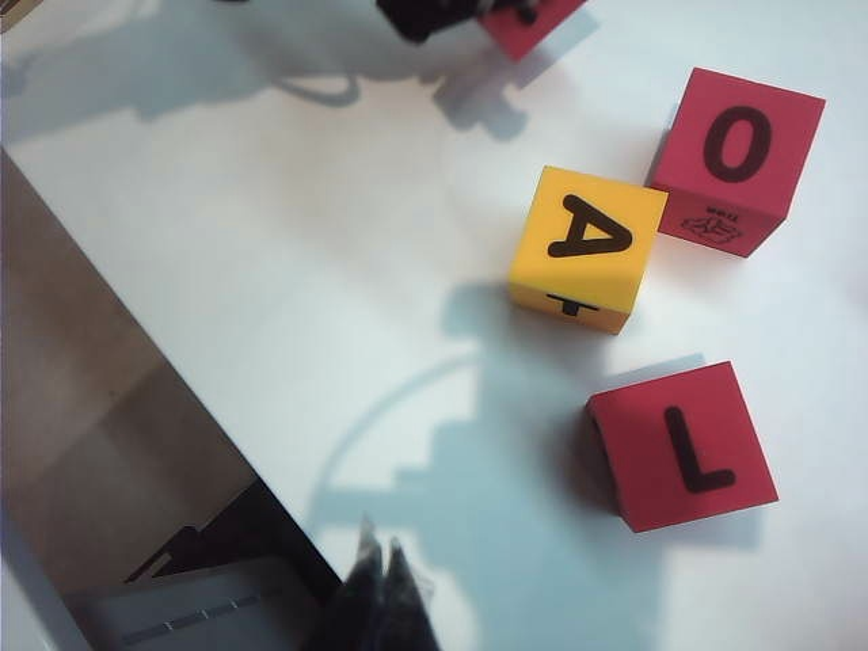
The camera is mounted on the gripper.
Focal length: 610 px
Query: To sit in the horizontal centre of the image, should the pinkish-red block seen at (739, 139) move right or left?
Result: left
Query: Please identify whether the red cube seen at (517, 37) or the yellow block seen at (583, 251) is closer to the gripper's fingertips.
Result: yellow block
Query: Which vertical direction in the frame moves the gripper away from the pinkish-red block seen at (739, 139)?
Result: down
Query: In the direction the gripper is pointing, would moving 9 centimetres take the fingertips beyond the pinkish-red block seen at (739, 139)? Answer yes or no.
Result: no
